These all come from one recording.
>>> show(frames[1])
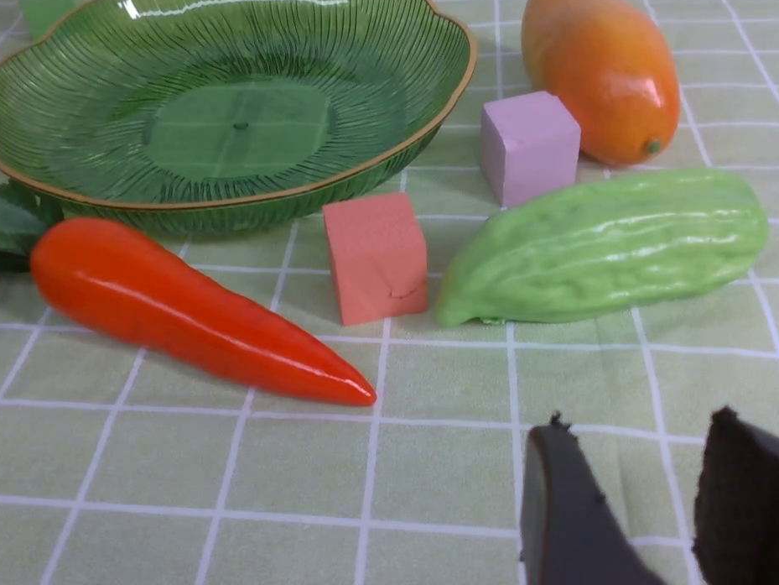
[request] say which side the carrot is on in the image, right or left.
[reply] left
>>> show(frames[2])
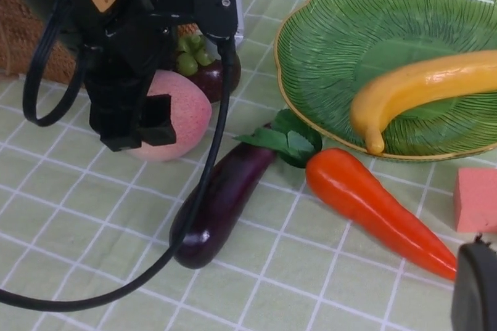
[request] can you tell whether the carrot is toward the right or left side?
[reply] right
